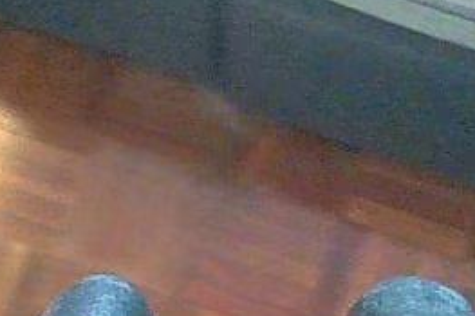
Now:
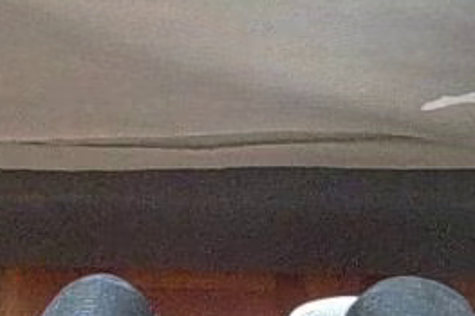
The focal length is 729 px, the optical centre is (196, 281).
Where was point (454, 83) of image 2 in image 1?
out of view
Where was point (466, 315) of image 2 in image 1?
on the gripper
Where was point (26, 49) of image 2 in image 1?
out of view
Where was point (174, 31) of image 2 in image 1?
out of view
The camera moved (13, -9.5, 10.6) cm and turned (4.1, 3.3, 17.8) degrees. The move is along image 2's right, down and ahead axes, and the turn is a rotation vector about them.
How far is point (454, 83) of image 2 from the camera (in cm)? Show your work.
Same point in image 1: out of view, so can't triangulate
Depth ~ 25.5 cm
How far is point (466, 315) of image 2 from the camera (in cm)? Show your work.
Same point in image 1: it moves with the camera, so can't triangulate
Depth ~ 8.9 cm
